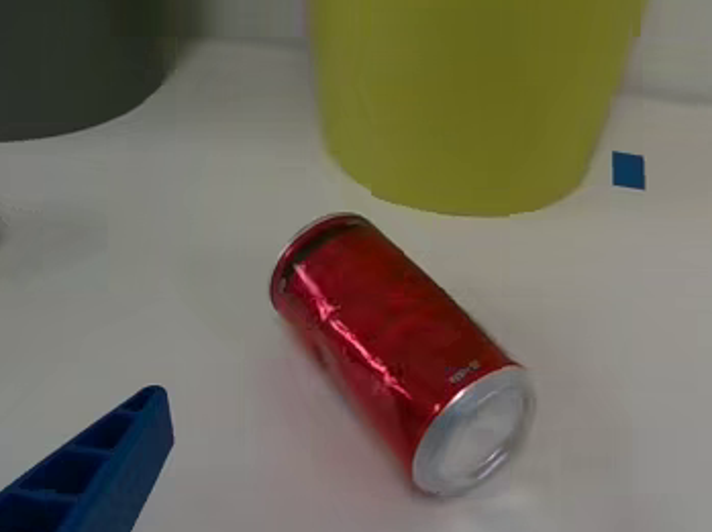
Do you know how wide the red can at (x=402, y=351) is in mm? A rough figure will do.
51 mm
How long is the red can at (x=402, y=351) in actual size in mm? A rough figure will do.
112 mm
camera to the red can at (x=402, y=351) distance pls
Answer in mm. A rough figure will do.
264 mm
